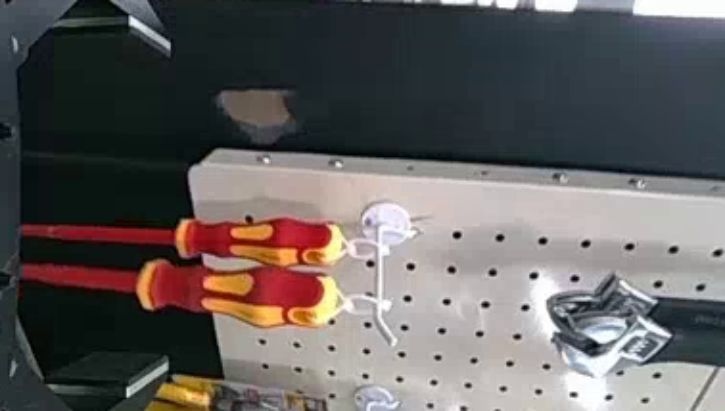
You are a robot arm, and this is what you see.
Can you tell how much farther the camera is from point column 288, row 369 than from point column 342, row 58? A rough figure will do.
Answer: 8 cm
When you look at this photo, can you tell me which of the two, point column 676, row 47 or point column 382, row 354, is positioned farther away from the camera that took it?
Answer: Point column 382, row 354
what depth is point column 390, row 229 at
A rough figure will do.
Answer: 28 cm
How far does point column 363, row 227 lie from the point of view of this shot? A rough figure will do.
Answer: 28 cm
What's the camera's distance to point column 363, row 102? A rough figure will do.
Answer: 29 cm
